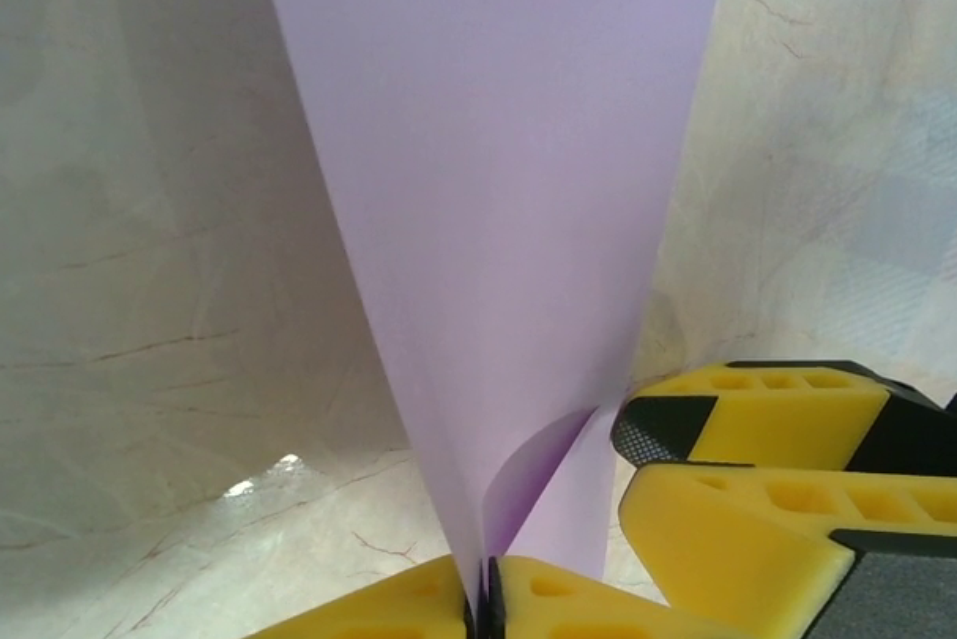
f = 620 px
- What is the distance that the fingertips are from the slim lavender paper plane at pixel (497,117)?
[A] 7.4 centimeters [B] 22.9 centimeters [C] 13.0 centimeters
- [A]
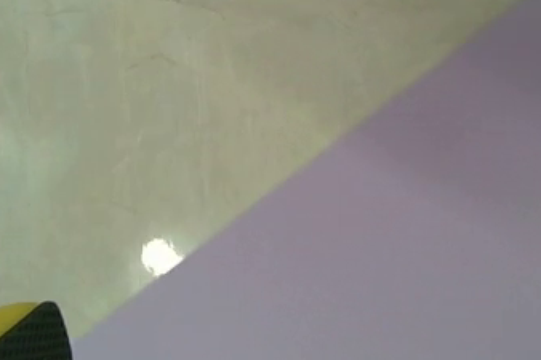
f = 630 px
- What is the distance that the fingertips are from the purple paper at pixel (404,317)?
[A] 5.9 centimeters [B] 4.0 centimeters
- [A]
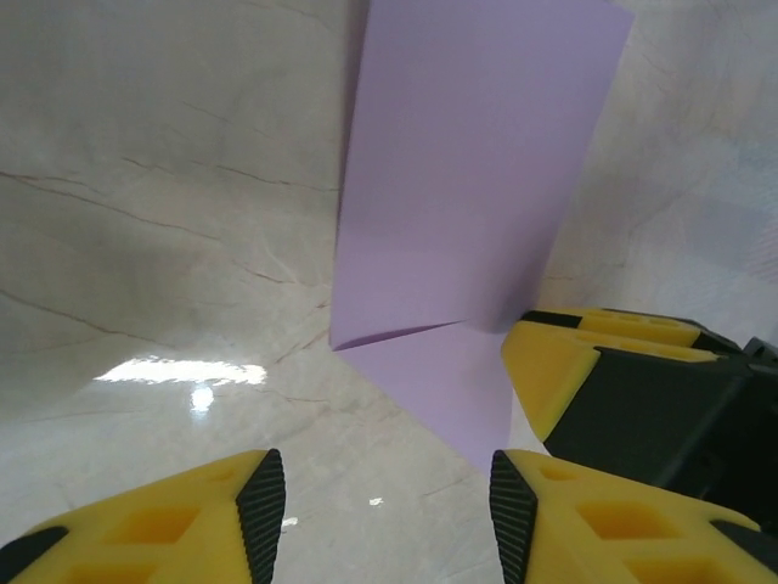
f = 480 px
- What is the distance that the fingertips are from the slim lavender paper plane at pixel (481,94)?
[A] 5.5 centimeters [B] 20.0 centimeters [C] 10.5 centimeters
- [C]
